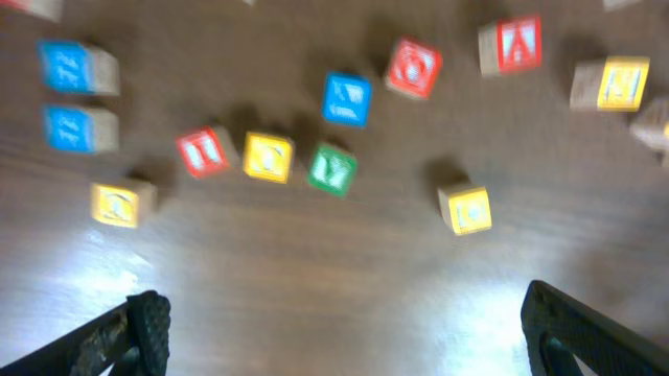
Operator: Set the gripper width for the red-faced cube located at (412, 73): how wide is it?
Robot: 34 mm
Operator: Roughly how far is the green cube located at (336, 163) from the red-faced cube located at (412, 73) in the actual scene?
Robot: 85 mm
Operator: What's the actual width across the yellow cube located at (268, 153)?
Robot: 35 mm
